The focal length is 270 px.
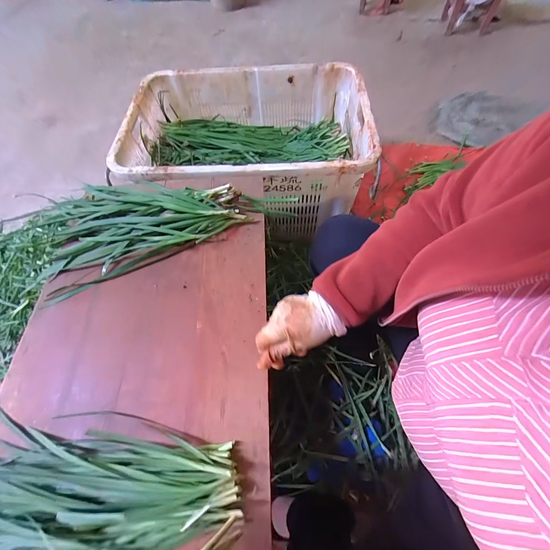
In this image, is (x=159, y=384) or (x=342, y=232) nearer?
(x=159, y=384)

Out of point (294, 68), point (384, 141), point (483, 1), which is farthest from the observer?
point (483, 1)

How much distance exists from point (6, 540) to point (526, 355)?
558 millimetres

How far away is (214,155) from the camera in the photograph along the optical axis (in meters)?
0.804

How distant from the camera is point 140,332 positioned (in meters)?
0.457

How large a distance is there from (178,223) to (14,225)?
3.097 feet

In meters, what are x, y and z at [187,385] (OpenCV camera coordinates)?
(-0.133, 0.168, 0.412)

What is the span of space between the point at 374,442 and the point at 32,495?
53.5 centimetres

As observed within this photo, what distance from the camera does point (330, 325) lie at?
1.064 feet

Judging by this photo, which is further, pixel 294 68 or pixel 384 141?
pixel 384 141

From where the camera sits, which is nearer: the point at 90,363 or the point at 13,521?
the point at 13,521

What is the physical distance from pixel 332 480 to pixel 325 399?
156 mm

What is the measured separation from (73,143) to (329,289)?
1373 mm

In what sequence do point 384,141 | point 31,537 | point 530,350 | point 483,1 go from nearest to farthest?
point 530,350
point 31,537
point 384,141
point 483,1

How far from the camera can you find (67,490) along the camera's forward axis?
334mm

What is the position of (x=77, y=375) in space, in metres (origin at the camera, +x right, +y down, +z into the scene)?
(-0.315, 0.161, 0.431)

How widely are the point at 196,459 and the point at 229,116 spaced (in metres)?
0.938

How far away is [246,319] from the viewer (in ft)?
1.490

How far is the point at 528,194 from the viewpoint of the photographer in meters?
0.175

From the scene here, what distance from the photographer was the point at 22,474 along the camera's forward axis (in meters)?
0.350

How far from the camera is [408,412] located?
13.17 inches

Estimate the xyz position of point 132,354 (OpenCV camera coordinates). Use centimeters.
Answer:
(-23.3, 13.0, 44.1)

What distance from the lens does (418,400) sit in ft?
1.056
